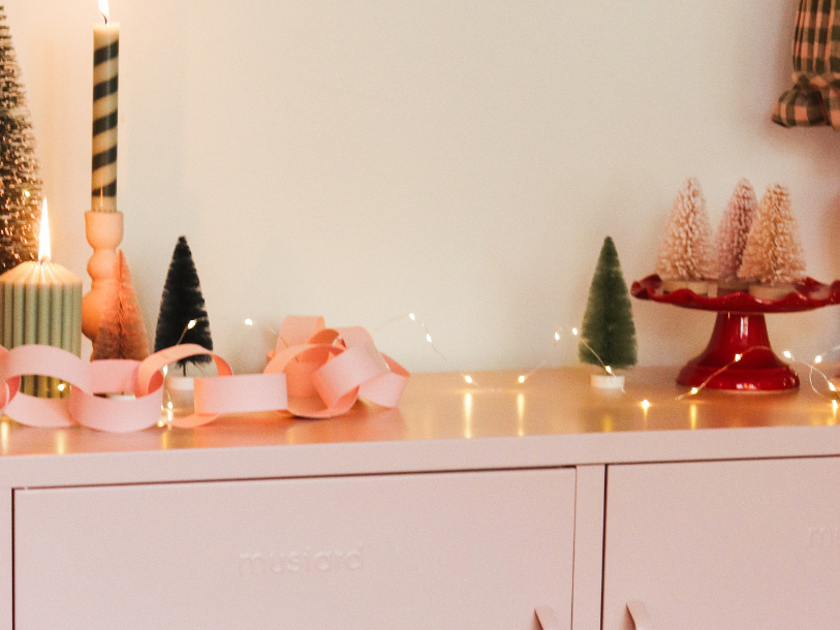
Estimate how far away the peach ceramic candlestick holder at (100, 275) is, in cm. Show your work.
Edges: (95, 211), (92, 340)
True span ≈ 11.4 cm
Span in the image = √((95 − 92)² + (340 − 211)²) = 129 px
Focal length ≈ 3840 px
Distance from the camera = focal length × true span / span in the image = 3840 × 11.4 / 129 = 339.3 cm
